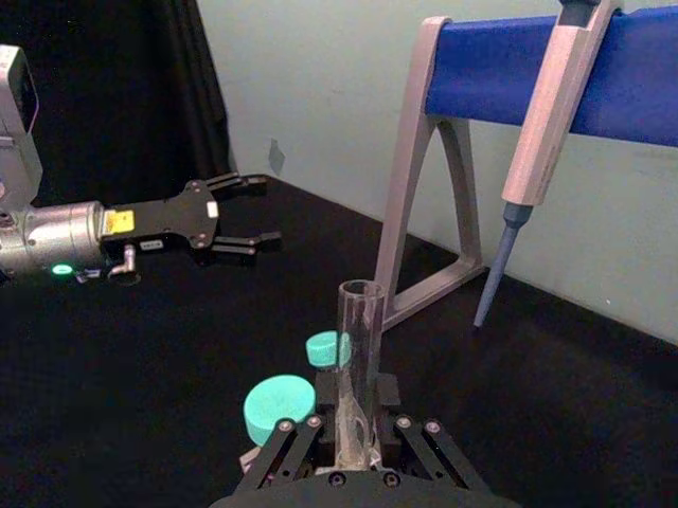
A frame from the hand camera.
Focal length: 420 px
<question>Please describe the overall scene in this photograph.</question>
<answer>A gripper at the bottom of the view holds a clear, transparent tube above a black surface, with two turquoise caps nearby. To the right, a pipette hangs from a stand with a blue crosspiece, and to the left, another robotic arm with a black two-fingered gripper extends into view. A pale wall and a dark curtain form the background.</answer>
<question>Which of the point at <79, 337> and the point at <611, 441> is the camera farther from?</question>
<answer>The point at <79, 337></answer>
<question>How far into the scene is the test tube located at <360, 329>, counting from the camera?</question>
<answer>0.14m</answer>
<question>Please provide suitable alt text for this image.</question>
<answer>A robotic gripper holds a clear tube over a black surface, near a hanging pipette and a second robotic arm.</answer>
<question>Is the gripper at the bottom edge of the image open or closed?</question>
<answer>The gripper appears to be closed around an object.</answer>
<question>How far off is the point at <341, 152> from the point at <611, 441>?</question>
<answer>0.51m</answer>
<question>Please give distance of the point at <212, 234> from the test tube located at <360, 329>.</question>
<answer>0.25m</answer>
